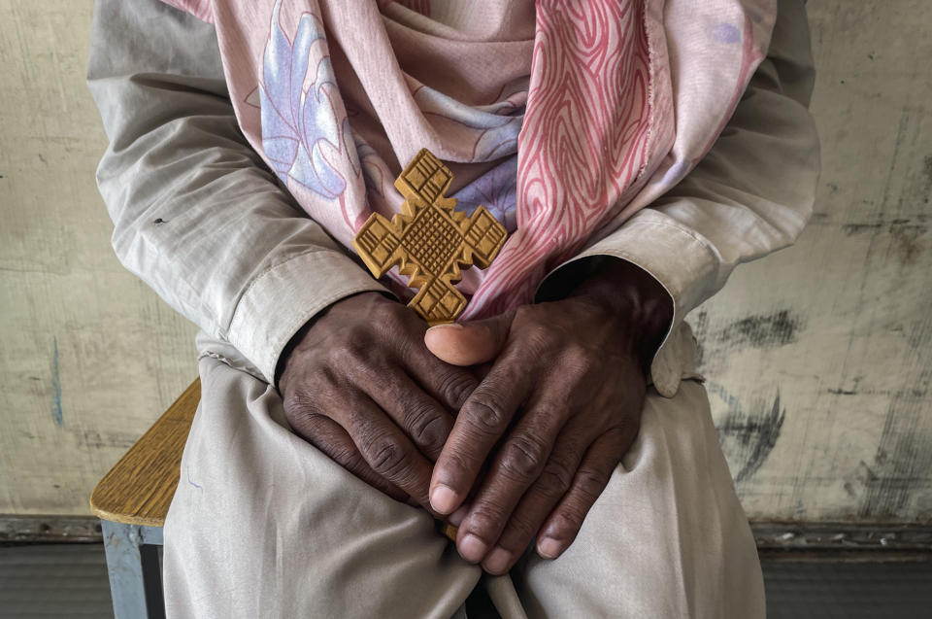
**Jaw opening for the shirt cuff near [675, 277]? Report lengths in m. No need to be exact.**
0.12 m.

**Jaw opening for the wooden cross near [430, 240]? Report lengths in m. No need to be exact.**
0.09 m.

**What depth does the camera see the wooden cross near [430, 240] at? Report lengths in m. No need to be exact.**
0.60 m.

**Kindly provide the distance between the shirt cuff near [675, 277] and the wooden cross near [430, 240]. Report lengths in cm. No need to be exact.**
16 cm.

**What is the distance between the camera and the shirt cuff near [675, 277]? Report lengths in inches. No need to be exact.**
24 in.

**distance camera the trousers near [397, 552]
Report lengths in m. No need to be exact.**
0.54 m.

